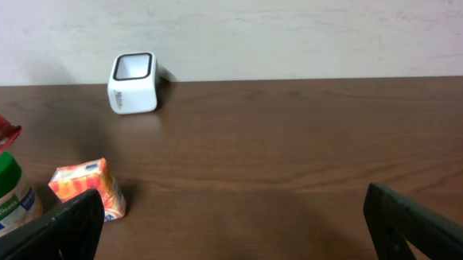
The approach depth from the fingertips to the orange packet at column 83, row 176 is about 133 millimetres.
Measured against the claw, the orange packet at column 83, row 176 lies left.
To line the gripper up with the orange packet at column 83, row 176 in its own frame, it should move 147 millimetres to the left and 90 millimetres down.
